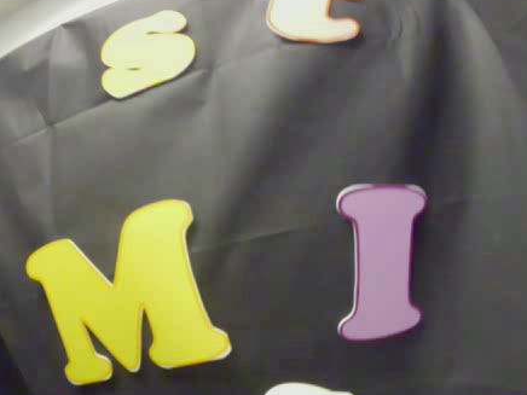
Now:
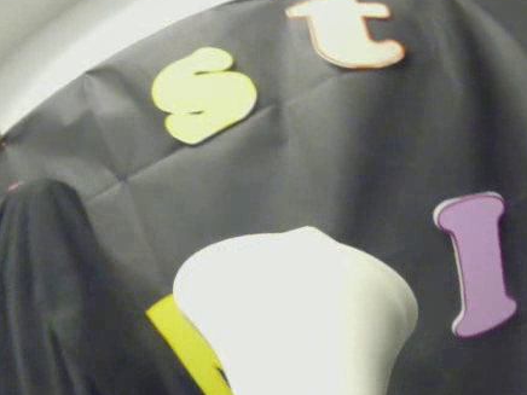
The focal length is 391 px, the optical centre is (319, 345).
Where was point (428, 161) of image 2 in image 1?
[350, 143]
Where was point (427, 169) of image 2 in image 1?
[346, 151]
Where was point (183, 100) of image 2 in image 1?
[125, 57]
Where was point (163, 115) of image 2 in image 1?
[104, 68]
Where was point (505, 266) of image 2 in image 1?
[414, 270]
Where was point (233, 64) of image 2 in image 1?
[185, 27]
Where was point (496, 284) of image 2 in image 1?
[399, 288]
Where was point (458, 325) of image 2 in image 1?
[345, 325]
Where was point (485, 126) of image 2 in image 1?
[425, 114]
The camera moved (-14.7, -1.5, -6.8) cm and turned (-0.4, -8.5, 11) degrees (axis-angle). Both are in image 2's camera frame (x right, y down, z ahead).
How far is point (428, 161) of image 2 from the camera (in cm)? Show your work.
Match in image 1: (350, 143)
Lens distortion: too large to triangulate
Depth: about 62.4 cm
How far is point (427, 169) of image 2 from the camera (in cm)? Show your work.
Match in image 1: (346, 151)
Lens distortion: too large to triangulate
Depth: about 63.1 cm
